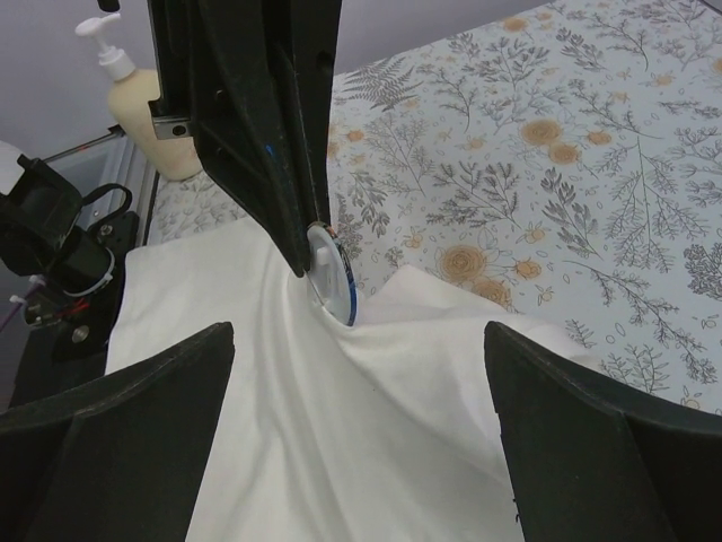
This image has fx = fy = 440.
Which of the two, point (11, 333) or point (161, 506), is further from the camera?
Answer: Point (11, 333).
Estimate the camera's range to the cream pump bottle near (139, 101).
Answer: 48.9 cm.
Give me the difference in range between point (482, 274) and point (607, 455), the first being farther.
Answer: 30.5 cm.
